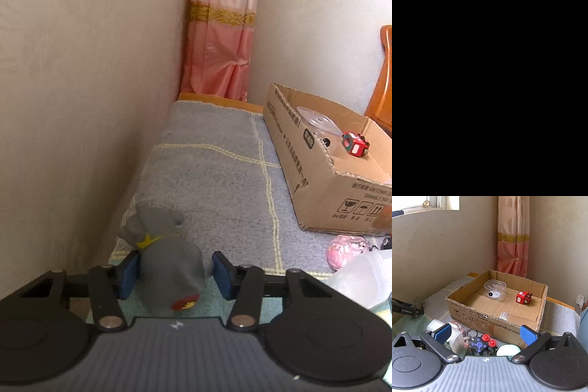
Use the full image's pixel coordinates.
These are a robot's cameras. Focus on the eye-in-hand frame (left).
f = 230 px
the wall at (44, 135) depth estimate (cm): 13.3
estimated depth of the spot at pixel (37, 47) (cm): 9.5
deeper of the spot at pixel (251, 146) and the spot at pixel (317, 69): spot at pixel (317, 69)
